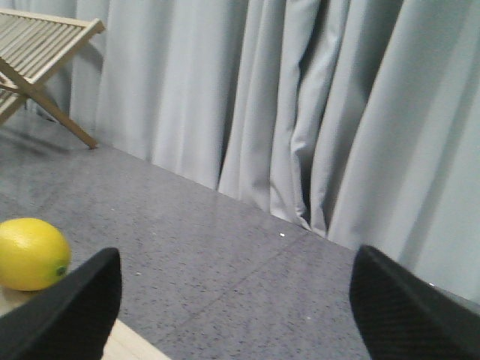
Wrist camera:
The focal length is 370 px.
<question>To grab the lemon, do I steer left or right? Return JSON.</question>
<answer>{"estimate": "left"}</answer>
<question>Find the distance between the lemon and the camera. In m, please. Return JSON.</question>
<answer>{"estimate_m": 0.325}</answer>
